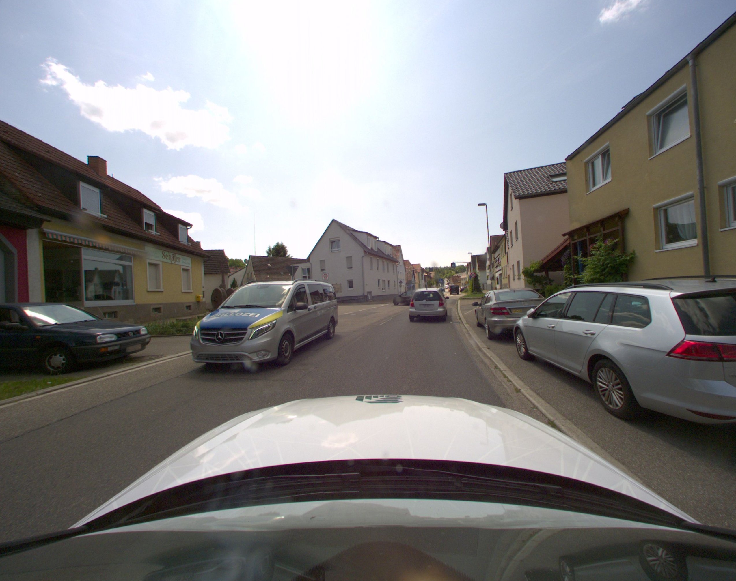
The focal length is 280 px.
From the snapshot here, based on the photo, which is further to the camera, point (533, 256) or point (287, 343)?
point (533, 256)

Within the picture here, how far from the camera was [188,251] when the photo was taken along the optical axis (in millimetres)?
20366

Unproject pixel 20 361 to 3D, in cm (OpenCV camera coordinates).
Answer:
(-680, 139, 567)

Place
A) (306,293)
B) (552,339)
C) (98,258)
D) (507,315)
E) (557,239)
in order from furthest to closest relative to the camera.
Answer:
(557,239) → (98,258) → (306,293) → (507,315) → (552,339)

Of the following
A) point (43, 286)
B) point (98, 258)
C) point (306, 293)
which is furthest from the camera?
point (98, 258)

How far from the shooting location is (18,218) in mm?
9484

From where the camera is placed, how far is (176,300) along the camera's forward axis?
1923cm

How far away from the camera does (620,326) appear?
2986 mm

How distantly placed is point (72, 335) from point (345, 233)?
3295cm

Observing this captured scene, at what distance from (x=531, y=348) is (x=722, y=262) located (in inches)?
198

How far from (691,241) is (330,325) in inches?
400

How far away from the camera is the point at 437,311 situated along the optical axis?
42.2 feet

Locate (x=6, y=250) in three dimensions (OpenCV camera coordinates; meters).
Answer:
(-12.31, -1.34, 9.84)

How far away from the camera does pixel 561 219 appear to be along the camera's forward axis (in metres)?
16.8

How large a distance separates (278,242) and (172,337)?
7103cm

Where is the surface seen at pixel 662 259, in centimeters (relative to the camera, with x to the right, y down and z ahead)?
(848, -87, 785)

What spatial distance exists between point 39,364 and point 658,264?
50.5 ft

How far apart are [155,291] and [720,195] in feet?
77.7

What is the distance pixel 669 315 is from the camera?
8.28 feet

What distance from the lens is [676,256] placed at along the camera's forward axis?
24.3 feet

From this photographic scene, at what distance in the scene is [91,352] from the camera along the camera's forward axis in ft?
19.1

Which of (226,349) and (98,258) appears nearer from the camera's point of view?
(226,349)

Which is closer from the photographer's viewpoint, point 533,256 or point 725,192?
point 725,192
